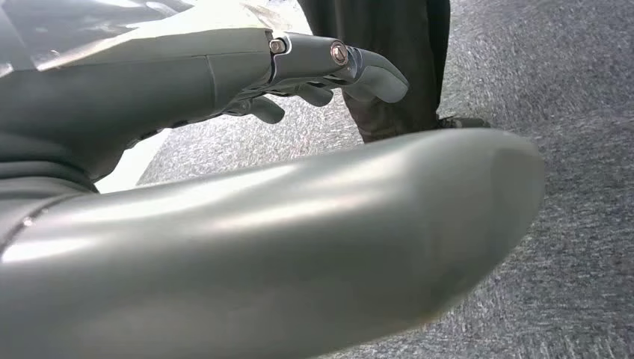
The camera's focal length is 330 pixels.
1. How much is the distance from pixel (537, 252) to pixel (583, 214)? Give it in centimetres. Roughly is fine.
8 centimetres
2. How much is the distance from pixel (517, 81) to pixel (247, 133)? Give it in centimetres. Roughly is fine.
63 centimetres
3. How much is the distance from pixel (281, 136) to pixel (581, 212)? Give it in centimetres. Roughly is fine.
60 centimetres
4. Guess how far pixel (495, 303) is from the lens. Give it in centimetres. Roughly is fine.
43 centimetres
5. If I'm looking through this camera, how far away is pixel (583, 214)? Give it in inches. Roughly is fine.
17 inches
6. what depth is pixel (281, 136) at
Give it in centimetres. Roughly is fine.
80 centimetres
